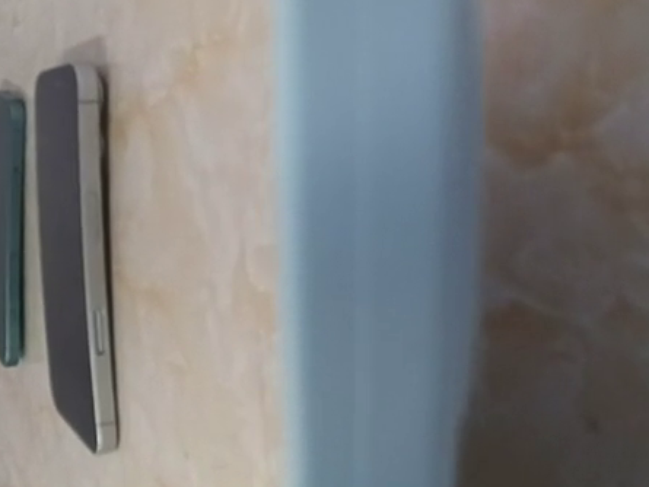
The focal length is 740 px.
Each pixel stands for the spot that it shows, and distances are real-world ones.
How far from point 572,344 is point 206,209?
117mm

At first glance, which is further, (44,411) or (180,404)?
(44,411)

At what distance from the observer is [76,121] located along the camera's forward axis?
0.250 m

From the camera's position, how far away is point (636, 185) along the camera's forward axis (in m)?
0.094

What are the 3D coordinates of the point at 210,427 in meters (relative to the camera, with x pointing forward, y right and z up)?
(0.205, -0.032, -0.051)

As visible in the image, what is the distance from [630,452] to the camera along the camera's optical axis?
9.7 cm

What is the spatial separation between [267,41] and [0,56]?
305 mm

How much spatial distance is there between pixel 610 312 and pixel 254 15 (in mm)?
111

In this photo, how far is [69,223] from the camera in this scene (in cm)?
26.8

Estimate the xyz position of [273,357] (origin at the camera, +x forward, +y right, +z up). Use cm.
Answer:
(17.4, -1.2, -2.7)

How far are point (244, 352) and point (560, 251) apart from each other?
101mm

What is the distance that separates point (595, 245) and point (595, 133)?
16 millimetres

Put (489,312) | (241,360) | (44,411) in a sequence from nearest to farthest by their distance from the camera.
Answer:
1. (489,312)
2. (241,360)
3. (44,411)

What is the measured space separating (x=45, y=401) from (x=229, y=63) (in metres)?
0.249

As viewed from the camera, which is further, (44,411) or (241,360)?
(44,411)

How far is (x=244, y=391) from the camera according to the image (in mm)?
187

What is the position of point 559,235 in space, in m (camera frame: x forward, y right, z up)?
(0.105, 0.034, 0.001)

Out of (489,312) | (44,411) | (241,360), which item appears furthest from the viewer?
(44,411)

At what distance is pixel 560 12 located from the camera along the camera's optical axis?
0.331ft

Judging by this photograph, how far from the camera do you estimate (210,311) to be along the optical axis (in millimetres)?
199

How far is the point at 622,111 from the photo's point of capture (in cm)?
9.4

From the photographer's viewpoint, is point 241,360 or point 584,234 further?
point 241,360

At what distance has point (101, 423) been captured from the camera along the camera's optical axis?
0.266 m
